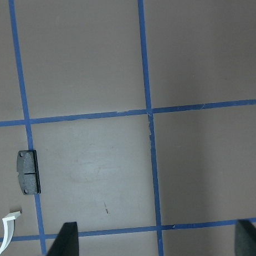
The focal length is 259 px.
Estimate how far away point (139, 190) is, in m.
0.525
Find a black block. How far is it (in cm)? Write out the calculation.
Pixel: (29, 172)
Edge pixels: (25, 150), (30, 194)
Size in the image = sqrt((30 - 25)^2 + (194 - 150)^2) = 44 px
True size: about 9.0 cm
Distance from the camera = focal length * true size / size in the image = 259 * 9.0 / 44 = 53.0 cm
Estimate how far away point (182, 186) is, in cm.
52.3
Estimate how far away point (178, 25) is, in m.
0.475
